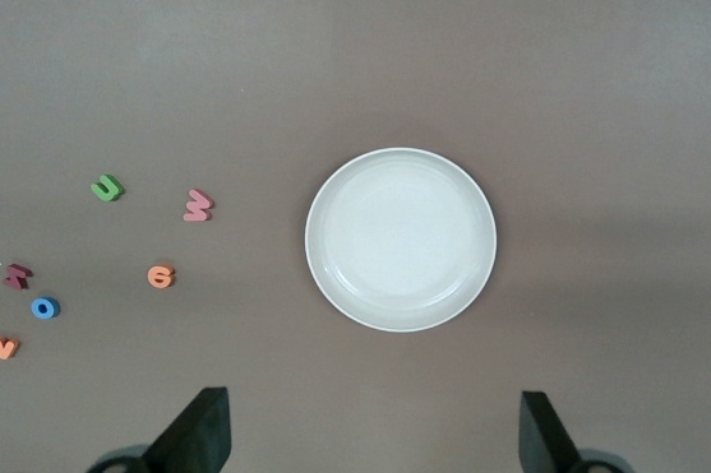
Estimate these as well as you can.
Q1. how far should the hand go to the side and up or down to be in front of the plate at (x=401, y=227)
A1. Right 0.3cm / up 1.2cm.

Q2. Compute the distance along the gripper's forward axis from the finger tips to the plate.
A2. Roughly 36.9cm.

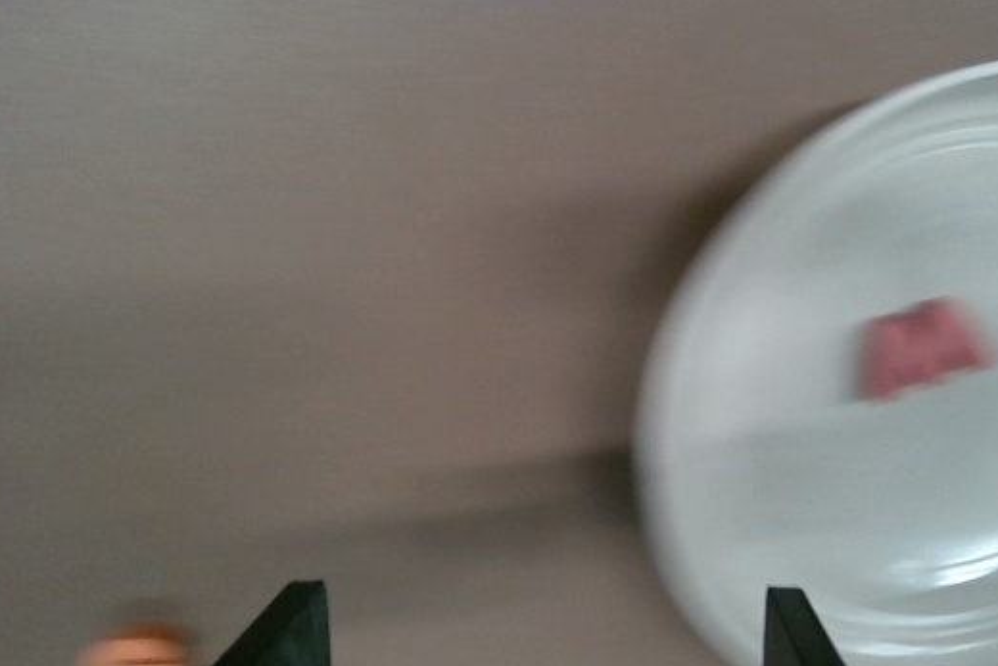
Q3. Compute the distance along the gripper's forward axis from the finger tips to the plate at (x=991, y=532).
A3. Roughly 7.3cm.

